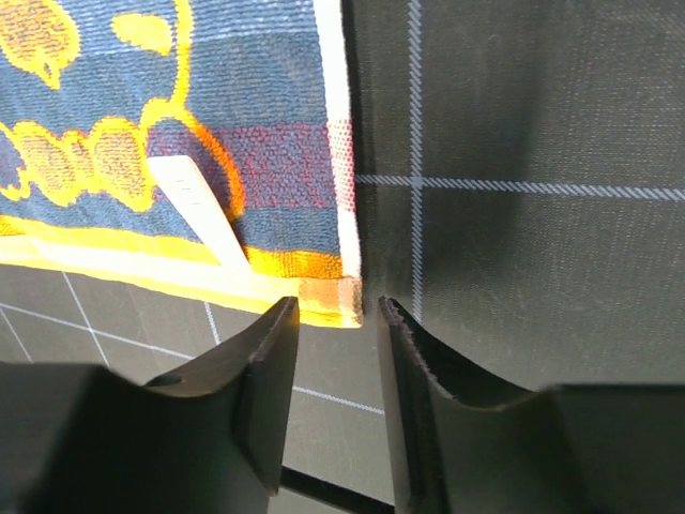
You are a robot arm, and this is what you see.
[request] need distance pixel [179, 40] to pixel [462, 351]
Report lengths in inches. Reply in plain English.
[reply] They're about 5.6 in apart.
[request] dist pixel [326, 146] to pixel [228, 446] in inches? Reply in plain English.
[reply] Roughly 3.7 in in a straight line.
[request] How far back from the lens is pixel [12, 168] in inches? Reply in plain English.
[reply] The depth is 8.0 in.
[request] Distance, pixel [12, 168] to pixel [574, 371] in inches? Reply in plain English.
[reply] Roughly 10.3 in.
[request] distance from camera to pixel [462, 351] in inches? Reply in plain English.
[reply] Roughly 6.1 in from the viewpoint.
[request] Now determine: pixel [228, 446] or pixel [476, 163], which is farther from the camera? Reply in plain English.
[reply] Pixel [476, 163] is further.
